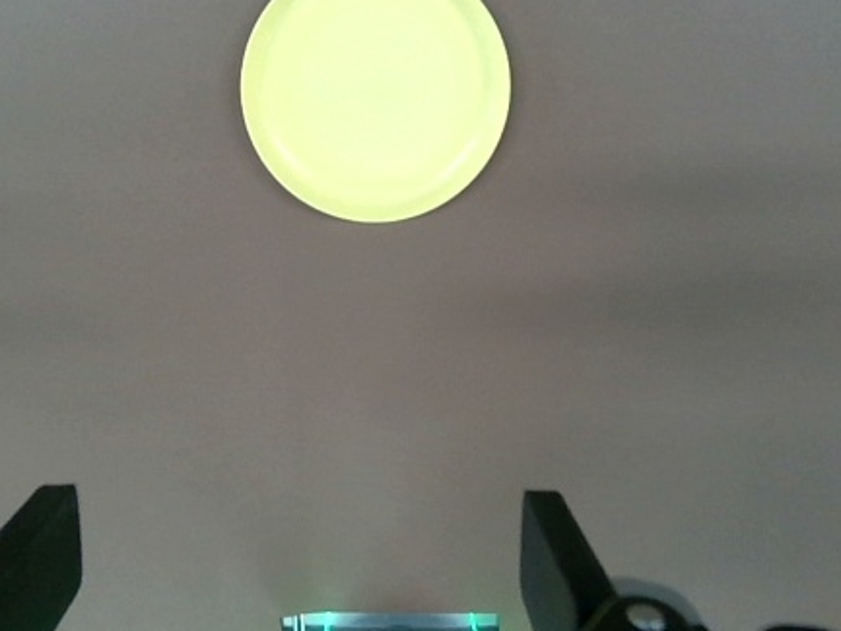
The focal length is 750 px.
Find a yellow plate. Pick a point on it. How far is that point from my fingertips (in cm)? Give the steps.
Where the fingertips would meet: at (308, 509), depth: about 16.4 cm
Yellow plate: at (377, 63), depth: about 52.0 cm
Ahead = object depth - fingertip depth = 52.0 - 16.4 = 35.6 cm
Right of the fingertips: about 2.4 cm
Down from the fingertips: about -17.9 cm
Straight-line distance = sqrt(ahead^2 + right^2 + down^2) = sqrt(35.6^2 + 2.4^2 + (-17.9)^2) = 39.9 cm
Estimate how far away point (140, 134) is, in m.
0.542
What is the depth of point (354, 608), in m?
0.647
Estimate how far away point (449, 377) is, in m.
0.585
